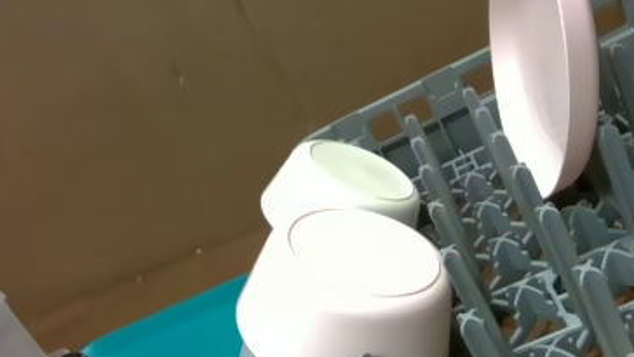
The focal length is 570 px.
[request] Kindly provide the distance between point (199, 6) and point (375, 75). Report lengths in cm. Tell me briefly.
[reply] That's roughly 19.3cm.
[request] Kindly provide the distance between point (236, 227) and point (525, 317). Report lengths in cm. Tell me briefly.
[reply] That's roughly 43.6cm.
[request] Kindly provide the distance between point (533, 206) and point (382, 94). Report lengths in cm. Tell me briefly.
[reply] That's roughly 26.9cm.
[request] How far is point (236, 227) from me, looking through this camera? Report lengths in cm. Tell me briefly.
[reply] Maybe 70.1cm.
